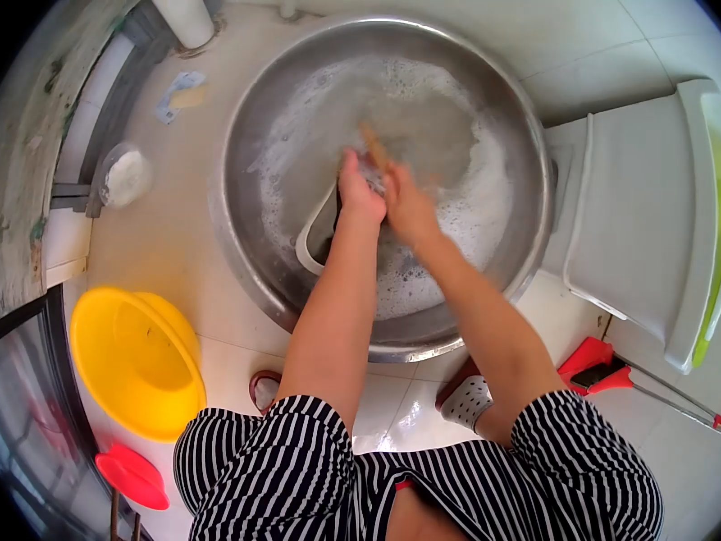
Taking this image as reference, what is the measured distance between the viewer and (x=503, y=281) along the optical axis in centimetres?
48.5

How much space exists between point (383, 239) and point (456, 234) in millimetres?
135

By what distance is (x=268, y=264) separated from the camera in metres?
0.396

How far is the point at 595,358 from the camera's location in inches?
25.07

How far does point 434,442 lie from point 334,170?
67.7 cm

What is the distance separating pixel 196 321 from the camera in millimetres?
465

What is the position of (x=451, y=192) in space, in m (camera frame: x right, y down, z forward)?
(0.162, -0.142, 0.467)

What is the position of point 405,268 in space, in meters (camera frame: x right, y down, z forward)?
(0.079, -0.004, 0.484)

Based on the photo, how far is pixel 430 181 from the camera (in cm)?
45.8

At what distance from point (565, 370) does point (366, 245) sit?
0.808 metres

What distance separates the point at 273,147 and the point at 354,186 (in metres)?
0.159

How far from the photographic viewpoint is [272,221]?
42.8 cm

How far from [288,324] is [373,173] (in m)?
0.259

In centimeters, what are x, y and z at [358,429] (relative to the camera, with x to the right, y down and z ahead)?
(-0.8, 39.2, 60.5)

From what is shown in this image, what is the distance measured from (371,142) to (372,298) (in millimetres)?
258

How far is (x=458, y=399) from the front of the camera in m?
0.548

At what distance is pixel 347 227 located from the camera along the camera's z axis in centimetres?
36.2

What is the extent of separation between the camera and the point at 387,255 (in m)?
0.479
